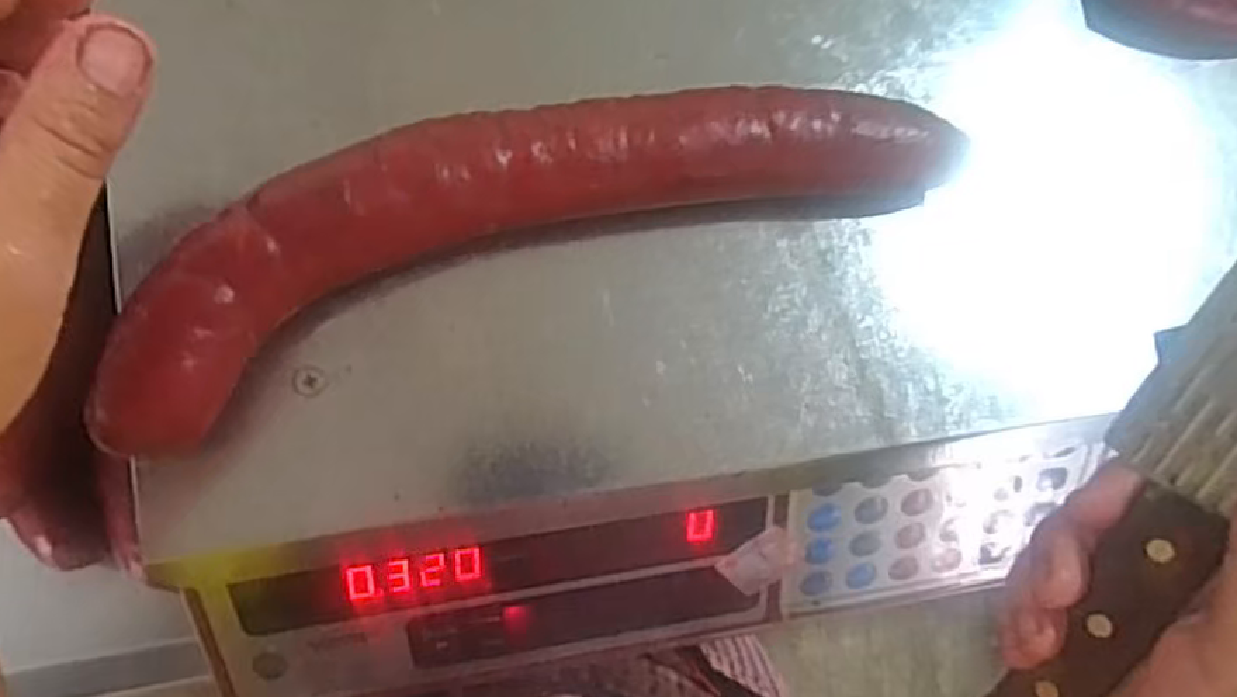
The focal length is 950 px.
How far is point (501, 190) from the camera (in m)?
0.285
